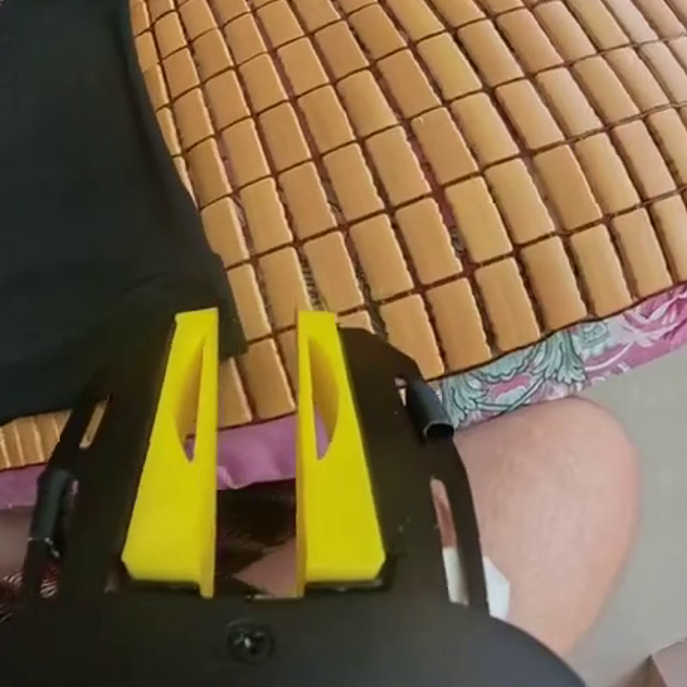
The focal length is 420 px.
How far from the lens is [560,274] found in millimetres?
169

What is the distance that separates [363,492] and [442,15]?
0.22 metres

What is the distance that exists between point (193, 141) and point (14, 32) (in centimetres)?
30.4

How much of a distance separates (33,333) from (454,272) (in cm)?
25.2

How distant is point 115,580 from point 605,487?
0.19 m

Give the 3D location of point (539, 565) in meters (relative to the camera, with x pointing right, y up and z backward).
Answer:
(0.081, -0.087, -0.148)

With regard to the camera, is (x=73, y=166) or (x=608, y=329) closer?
(x=608, y=329)

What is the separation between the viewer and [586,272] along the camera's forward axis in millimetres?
166

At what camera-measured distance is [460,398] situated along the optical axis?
0.647 feet

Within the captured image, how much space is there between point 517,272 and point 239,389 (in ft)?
0.45

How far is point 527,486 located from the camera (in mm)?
167

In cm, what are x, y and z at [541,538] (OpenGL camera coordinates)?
(8.2, -7.8, -15.4)

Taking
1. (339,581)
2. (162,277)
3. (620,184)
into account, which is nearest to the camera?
(339,581)

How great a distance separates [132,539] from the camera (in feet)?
0.19

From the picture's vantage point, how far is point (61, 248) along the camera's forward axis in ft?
0.72

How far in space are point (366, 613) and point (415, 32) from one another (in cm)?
23.3

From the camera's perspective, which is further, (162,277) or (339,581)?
(162,277)

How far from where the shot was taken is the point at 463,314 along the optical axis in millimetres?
178

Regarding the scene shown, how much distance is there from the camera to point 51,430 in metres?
0.23

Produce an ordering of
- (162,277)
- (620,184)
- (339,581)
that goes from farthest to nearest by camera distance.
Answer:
(162,277) > (620,184) > (339,581)

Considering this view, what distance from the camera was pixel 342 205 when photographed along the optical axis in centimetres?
18.8

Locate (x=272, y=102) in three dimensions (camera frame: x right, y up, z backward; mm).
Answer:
(-33, 126, -194)

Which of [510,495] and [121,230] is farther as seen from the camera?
[121,230]
